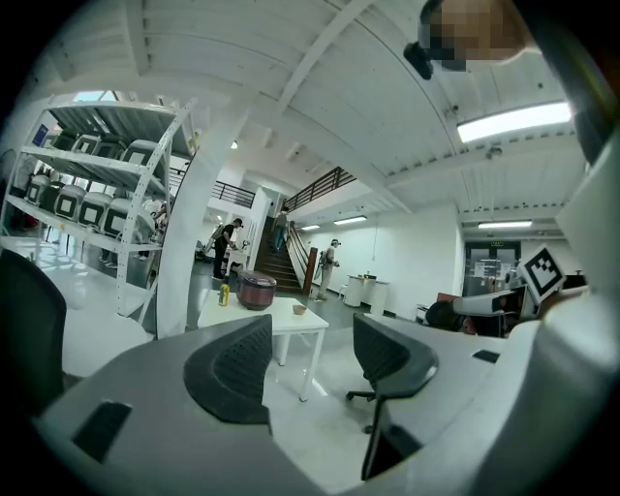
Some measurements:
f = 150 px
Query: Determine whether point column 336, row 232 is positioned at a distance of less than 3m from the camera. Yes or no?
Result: No.
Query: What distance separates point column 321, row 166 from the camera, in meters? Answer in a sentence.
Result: The camera is separated from point column 321, row 166 by 7.293m.
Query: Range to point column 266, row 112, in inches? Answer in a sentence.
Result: From where the picture was taken, point column 266, row 112 is about 49.5in away.
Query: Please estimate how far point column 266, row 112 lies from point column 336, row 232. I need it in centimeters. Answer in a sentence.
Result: Taking depth into account, point column 266, row 112 and point column 336, row 232 are 425.1cm apart.
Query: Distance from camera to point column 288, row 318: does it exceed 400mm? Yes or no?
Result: Yes.
